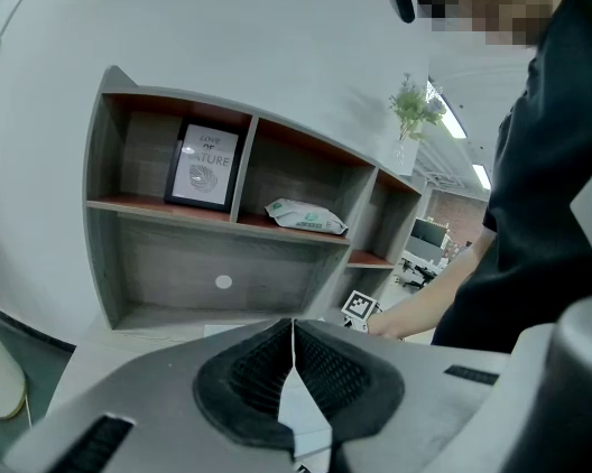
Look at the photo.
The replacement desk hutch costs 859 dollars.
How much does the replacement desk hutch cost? The replacement desk hutch costs 859 dollars.
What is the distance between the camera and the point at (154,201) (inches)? 12.1 inches
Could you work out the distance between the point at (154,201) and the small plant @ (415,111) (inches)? 28.1 inches
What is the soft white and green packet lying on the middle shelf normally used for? Wiping and cleaning
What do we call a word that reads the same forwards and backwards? A palindrome
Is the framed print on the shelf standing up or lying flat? The framed print is standing up, leaning back in the shelf.
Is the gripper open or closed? The gripper is closed, with its two fingertips meeting or nearly meeting.
